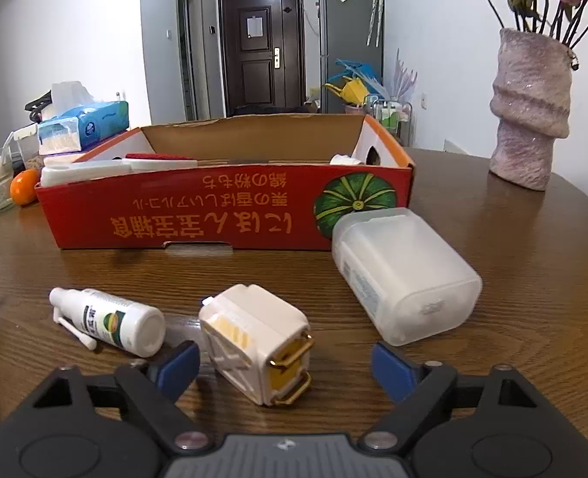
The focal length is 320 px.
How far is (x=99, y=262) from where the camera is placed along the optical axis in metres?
0.249

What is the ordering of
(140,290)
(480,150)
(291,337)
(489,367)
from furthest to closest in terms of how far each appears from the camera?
(480,150) > (140,290) > (489,367) > (291,337)

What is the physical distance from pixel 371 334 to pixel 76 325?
18.3 cm

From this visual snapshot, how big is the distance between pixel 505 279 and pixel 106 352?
293 mm

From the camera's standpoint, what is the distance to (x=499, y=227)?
0.292 m

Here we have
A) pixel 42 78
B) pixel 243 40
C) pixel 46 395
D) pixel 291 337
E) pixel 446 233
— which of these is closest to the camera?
pixel 46 395

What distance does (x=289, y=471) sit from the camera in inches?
1.75

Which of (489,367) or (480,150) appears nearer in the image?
(489,367)

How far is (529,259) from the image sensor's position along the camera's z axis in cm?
24.2

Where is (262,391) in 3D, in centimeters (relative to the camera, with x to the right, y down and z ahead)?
(-1.4, 6.7, 13.1)

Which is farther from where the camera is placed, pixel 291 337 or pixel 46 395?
pixel 291 337

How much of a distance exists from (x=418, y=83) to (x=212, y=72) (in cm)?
321.5

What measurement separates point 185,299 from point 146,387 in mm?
141

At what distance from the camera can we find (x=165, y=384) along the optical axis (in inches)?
3.61

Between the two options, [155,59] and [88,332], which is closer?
[88,332]

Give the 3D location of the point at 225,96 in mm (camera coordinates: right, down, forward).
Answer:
(-998, -2146, 4412)

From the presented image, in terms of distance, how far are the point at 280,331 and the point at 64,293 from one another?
0.158 meters

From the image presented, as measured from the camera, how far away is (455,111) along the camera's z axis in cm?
122.7

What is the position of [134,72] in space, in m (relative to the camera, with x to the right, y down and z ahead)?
(-1.343, -1.461, 2.257)

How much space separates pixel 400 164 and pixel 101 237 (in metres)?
0.262

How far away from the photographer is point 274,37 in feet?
13.057

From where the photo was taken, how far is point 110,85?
229.5 centimetres

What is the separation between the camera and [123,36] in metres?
2.067
